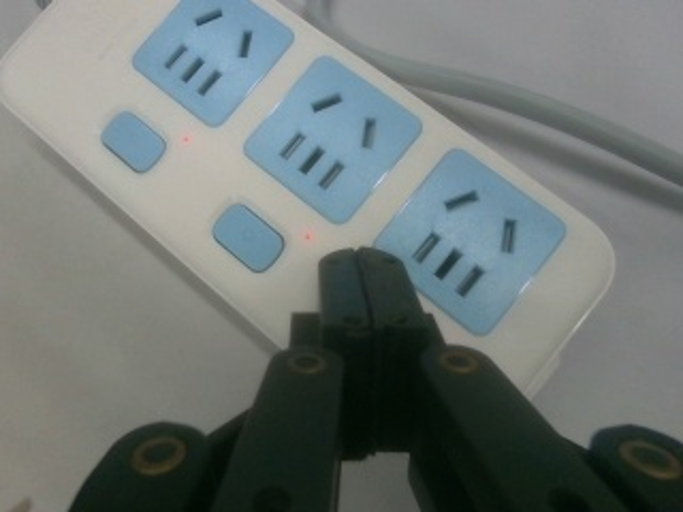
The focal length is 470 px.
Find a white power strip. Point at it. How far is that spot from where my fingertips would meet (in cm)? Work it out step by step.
Where the fingertips would meet: pixel (351, 282), depth: about 11.2 cm
White power strip: pixel (323, 139), depth: about 11.8 cm
Forward = object depth - fingertip depth = 11.8 - 11.2 = 0.6 cm
Right of the fingertips: about -0.7 cm
Down from the fingertips: about -3.6 cm
Total distance = sqrt(forward^2 + right^2 + down^2) = sqrt(0.6^2 + (-0.7)^2 + (-3.6)^2) = 3.7 cm
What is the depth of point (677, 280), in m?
0.132
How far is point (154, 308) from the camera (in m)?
0.146
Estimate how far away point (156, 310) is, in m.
0.146
